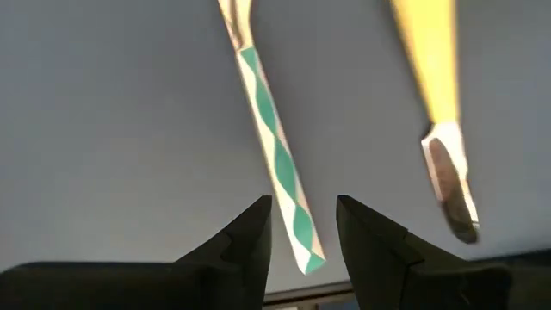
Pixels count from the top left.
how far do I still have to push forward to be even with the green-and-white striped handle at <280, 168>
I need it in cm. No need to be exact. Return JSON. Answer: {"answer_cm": 2}
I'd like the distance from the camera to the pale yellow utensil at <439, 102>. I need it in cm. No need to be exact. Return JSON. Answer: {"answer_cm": 12}
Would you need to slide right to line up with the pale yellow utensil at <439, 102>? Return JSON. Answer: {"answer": true}
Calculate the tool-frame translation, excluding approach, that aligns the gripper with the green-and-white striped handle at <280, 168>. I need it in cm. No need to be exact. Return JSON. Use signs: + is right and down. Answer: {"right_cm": -1, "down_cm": -1}
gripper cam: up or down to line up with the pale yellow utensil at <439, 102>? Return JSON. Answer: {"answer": "up"}
